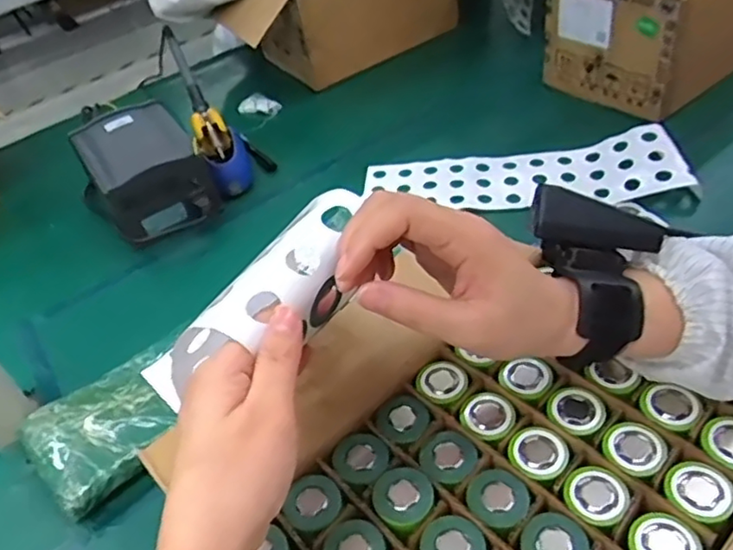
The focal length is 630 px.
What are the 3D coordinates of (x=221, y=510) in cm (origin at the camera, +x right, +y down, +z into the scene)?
(-5.9, 9.6, 25.7)

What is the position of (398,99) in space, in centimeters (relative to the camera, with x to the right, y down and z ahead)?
(5.8, -31.5, 113.6)

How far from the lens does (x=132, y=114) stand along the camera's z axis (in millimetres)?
843

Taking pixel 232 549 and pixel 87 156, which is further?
pixel 87 156

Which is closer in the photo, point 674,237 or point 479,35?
point 674,237

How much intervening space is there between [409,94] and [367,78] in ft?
0.263

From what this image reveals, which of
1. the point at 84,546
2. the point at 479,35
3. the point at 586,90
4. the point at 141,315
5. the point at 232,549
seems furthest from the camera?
the point at 479,35

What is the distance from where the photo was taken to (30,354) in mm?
683

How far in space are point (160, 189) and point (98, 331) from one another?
7.20 inches

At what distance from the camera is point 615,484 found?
1.097 ft

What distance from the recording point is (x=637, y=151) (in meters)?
0.785

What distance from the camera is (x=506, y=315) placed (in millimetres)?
309

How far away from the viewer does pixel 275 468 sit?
0.874 ft

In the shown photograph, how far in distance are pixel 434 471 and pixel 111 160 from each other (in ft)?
2.016

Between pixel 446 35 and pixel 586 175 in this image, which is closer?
pixel 586 175

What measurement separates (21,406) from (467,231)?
0.463 m

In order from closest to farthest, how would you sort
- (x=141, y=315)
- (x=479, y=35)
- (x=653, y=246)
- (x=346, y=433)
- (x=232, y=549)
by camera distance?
(x=232, y=549), (x=653, y=246), (x=346, y=433), (x=141, y=315), (x=479, y=35)

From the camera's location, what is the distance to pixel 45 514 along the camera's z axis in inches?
21.47

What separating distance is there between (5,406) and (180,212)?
1.036 ft

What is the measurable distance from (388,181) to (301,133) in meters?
0.336

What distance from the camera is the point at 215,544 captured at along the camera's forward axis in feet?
0.840

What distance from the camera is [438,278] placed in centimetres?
37.0

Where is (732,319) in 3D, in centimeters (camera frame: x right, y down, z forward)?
(19.2, 2.3, 33.1)
